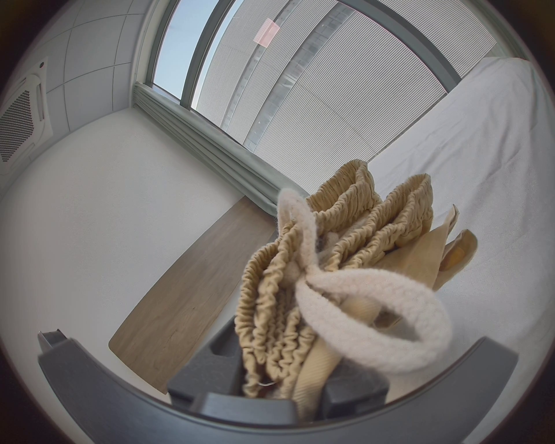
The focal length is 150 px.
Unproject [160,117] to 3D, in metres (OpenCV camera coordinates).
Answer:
(-1.194, -1.079, 1.092)

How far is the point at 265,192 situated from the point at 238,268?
61.0 cm

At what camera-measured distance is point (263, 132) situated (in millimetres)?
1063

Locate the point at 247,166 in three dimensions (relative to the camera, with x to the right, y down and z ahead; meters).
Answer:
(-0.229, -0.436, 1.115)

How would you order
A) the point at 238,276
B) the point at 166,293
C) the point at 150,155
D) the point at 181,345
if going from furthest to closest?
the point at 150,155
the point at 238,276
the point at 166,293
the point at 181,345

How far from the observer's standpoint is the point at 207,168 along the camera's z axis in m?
1.288

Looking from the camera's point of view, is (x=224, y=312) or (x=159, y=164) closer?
(x=224, y=312)

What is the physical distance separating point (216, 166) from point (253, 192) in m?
0.405

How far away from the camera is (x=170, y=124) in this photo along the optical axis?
3.629ft

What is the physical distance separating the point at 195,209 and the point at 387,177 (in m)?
1.185

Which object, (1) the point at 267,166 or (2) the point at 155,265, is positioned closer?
(2) the point at 155,265

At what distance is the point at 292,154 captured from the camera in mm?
1074

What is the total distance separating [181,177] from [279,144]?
0.859m

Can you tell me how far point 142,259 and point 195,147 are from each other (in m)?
1.012

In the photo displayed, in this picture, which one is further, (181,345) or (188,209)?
(188,209)

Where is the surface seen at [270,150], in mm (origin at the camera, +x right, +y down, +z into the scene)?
(-55, -571, 1127)

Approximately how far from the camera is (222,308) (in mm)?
763

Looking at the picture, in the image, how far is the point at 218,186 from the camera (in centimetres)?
124.8

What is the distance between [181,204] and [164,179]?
30.1cm

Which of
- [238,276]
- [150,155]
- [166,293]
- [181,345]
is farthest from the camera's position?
[150,155]

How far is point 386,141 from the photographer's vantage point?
2.458 ft

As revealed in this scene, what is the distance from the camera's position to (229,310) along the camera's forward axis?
0.783 meters

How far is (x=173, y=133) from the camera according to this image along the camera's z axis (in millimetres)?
1164
